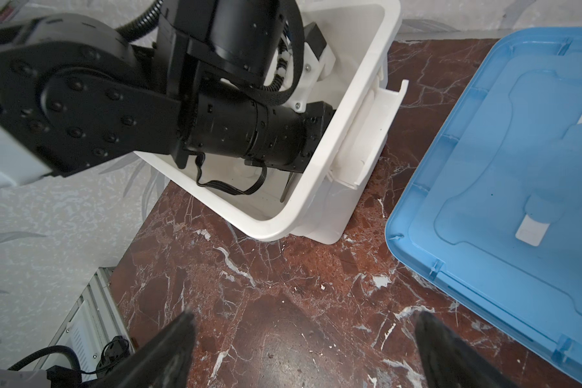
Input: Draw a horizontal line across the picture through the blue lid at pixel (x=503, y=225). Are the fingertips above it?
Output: No
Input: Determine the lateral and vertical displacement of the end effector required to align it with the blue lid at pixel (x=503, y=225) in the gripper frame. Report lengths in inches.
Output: Right 9 inches and down 2 inches
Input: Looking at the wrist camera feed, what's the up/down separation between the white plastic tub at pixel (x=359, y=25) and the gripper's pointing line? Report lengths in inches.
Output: Up 5 inches
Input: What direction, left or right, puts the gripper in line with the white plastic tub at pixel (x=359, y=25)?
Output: Right
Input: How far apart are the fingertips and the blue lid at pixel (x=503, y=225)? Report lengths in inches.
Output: About 10 inches
